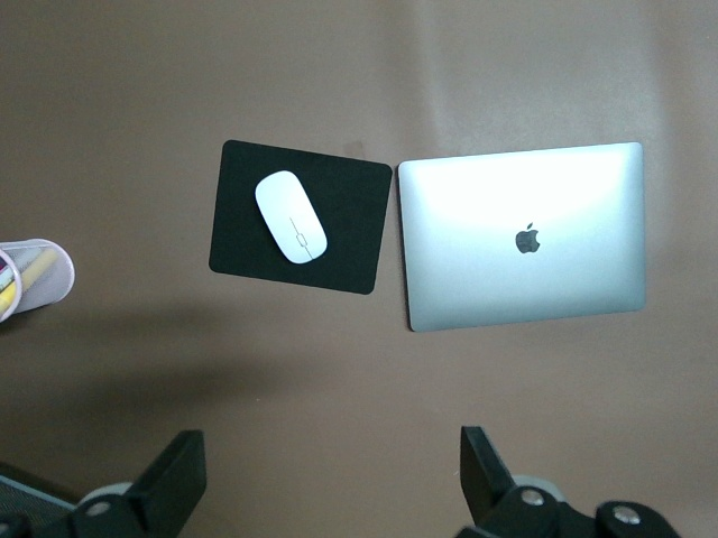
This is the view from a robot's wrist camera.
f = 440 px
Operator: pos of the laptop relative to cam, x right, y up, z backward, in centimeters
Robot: 20.0, 4.7, -53.5
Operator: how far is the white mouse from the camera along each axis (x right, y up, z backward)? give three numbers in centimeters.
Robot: -9.0, 7.8, -50.6
